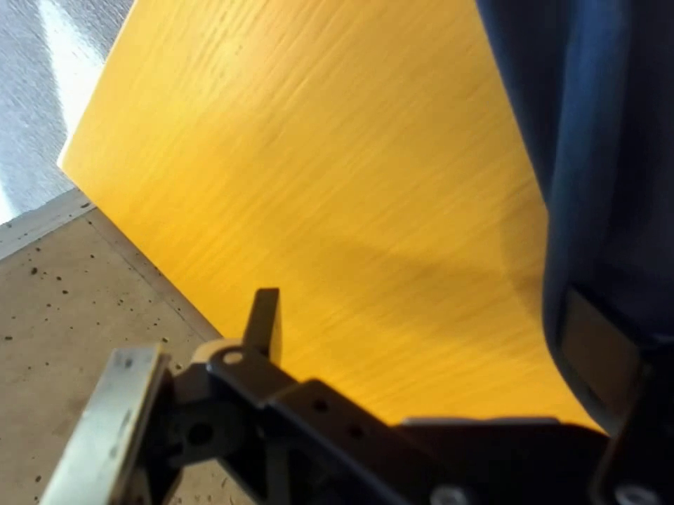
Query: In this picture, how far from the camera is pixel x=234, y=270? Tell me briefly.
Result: The z-distance from the camera to pixel x=234, y=270 is 26.6 cm.
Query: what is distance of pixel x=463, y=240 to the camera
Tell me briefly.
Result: The depth of pixel x=463, y=240 is 20.4 cm.
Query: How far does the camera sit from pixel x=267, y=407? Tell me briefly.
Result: From where the picture was taken, pixel x=267, y=407 is about 9.6 cm away.
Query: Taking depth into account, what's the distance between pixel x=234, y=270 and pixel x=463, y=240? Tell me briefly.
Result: The real-world distance between pixel x=234, y=270 and pixel x=463, y=240 is approximately 12.1 cm.
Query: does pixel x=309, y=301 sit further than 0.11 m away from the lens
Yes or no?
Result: Yes
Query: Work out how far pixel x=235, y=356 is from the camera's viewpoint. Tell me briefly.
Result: Pixel x=235, y=356 appears at a camera distance of 11.8 cm.
